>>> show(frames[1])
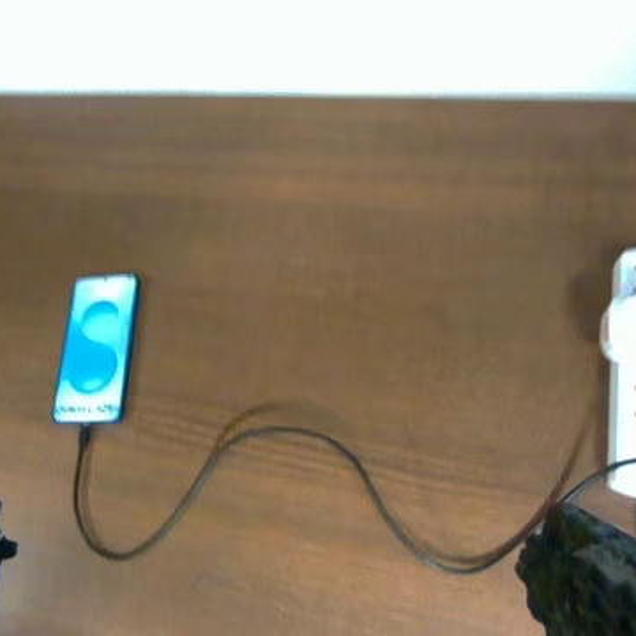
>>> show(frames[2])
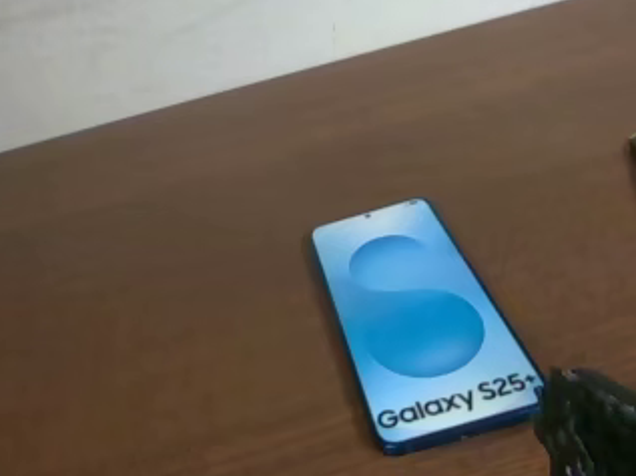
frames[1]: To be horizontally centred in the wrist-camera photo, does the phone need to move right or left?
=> Right
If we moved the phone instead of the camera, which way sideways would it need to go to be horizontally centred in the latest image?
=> Left
